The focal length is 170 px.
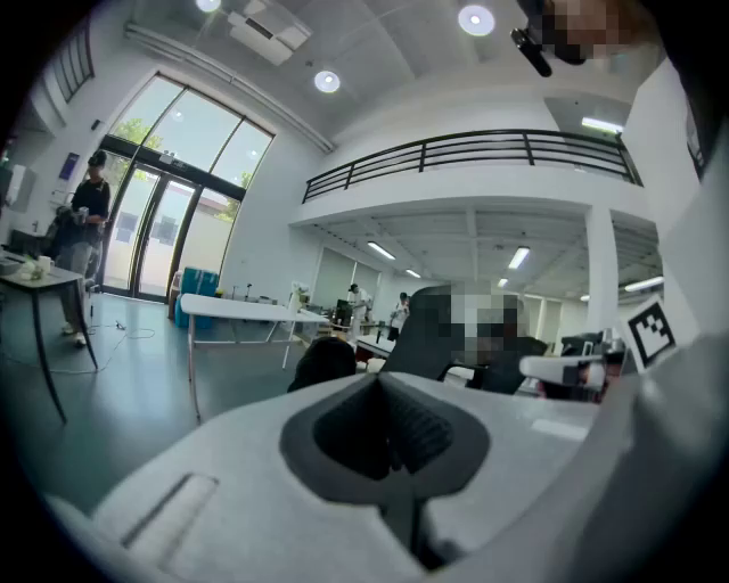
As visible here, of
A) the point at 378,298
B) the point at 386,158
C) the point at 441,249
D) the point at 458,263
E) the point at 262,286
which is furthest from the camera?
the point at 378,298

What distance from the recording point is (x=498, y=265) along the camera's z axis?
402.3 centimetres

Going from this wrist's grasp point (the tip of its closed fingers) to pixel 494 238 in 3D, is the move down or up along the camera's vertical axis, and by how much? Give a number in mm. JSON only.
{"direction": "up", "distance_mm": 955}

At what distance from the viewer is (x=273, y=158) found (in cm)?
307.3

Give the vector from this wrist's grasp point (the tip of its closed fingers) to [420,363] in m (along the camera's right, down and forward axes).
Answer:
(0.180, 0.224, 0.490)

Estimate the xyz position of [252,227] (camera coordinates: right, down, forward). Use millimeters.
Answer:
(-2518, -1340, 3130)

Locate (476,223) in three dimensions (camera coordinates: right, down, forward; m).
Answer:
(1.785, -1.114, 2.523)

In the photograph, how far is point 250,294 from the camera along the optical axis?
129.90 inches

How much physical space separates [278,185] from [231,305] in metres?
3.541

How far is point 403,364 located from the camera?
714 millimetres

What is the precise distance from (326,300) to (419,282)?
300.4 cm

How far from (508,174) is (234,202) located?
15.224ft

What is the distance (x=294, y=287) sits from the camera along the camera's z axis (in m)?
1.272

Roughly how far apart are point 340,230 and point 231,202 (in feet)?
8.542

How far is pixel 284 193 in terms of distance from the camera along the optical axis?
3479mm

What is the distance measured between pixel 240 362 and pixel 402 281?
5.029m

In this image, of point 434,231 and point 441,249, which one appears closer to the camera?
point 434,231

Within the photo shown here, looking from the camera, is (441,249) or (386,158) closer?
(386,158)

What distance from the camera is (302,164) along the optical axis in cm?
360.9

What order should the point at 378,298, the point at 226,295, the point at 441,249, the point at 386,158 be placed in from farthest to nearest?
the point at 378,298, the point at 441,249, the point at 226,295, the point at 386,158

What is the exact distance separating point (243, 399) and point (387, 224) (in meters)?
3.508

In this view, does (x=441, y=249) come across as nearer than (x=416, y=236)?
No

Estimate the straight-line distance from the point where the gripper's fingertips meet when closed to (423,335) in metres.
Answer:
0.635

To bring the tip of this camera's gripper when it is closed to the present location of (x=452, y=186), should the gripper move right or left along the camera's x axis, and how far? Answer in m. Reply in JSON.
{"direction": "right", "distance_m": 0.950}

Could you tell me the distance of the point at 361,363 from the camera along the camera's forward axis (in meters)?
2.150

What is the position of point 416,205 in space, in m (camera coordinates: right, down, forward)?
(0.598, -1.103, 2.075)

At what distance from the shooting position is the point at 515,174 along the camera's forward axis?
130.2 centimetres
